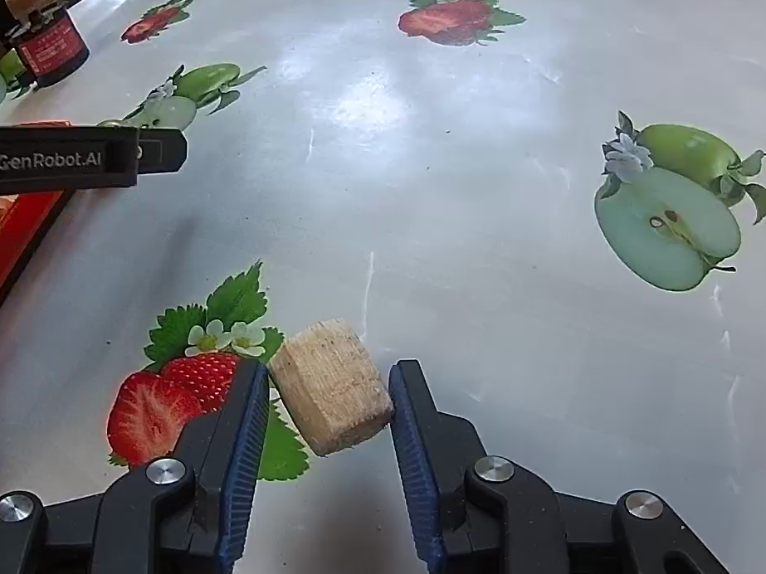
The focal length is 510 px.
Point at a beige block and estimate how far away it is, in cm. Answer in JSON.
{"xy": [330, 398], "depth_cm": 10.6}
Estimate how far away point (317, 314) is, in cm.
17.0
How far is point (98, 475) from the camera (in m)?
0.149
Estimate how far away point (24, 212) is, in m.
0.217
